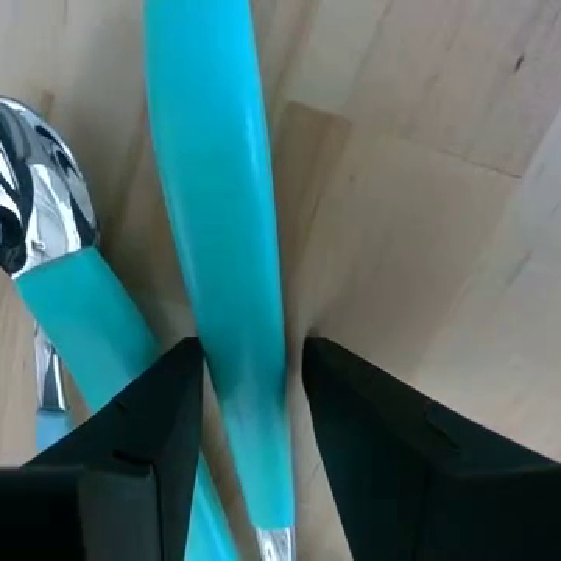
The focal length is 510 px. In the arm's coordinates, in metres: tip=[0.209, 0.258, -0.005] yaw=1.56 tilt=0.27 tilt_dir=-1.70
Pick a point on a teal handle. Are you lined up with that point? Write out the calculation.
Teal handle: pixel (220, 220)
Where the gripper would land: (271, 365)
Gap right in the picture: about -0.006 m
Gap up in the picture: about 0.035 m
Picture right, in the arm's axes = (cos(yaw), sin(yaw)) = (cos(1.56), sin(1.56)) = (0.011, 1.000)
Picture up, in the arm's axes = (-sin(yaw), cos(yaw)) = (-1.000, 0.011)
Move = gap right * picture right + gap up * picture up = -0.006 * (0.011, 1.000) + 0.035 * (-1.000, 0.011) = (-0.035, -0.006) m
Goal = tip + move = (0.209, 0.258) + (-0.035, -0.006) = (0.174, 0.252) m
Length of the move = sqrt((-0.035)^2 + (-0.006)^2) = 0.036 m
Lined up (within 0.02 m)? 0.036 >= 0.02, so no
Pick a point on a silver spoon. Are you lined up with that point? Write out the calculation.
Silver spoon: pixel (24, 192)
Where the gripper would land: (271, 365)
Gap right in the picture: about -0.042 m
Gap up in the picture: about 0.038 m
Picture right, in the arm's axes = (cos(yaw), sin(yaw)) = (cos(1.56), sin(1.56)) = (0.011, 1.000)
Picture up, in the arm's axes = (-sin(yaw), cos(yaw)) = (-1.000, 0.011)
Move = gap right * picture right + gap up * picture up = -0.042 * (0.011, 1.000) + 0.038 * (-1.000, 0.011) = (-0.038, -0.042) m
Goal = tip + move = (0.209, 0.258) + (-0.038, -0.042) = (0.171, 0.216) m
Length of the move = sqrt((-0.038)^2 + (-0.042)^2) = 0.057 m
Lined up (within 0.02 m)? 0.057 >= 0.02, so no
